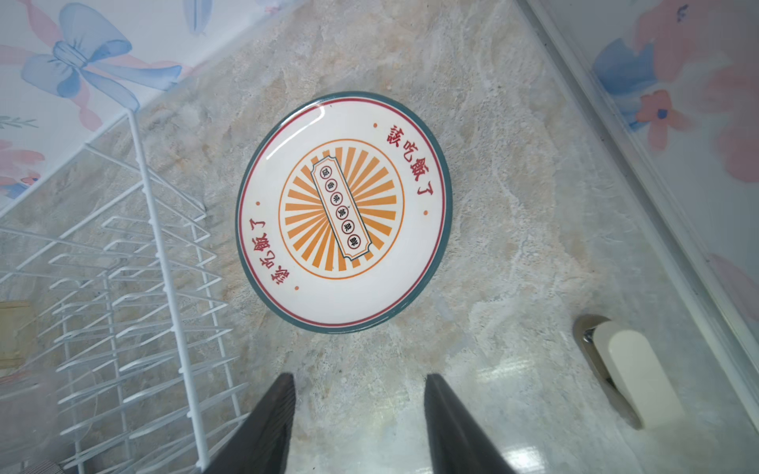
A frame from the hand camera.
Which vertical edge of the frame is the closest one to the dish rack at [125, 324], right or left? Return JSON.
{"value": "left"}
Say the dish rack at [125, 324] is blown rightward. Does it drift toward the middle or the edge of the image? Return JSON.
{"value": "the middle"}
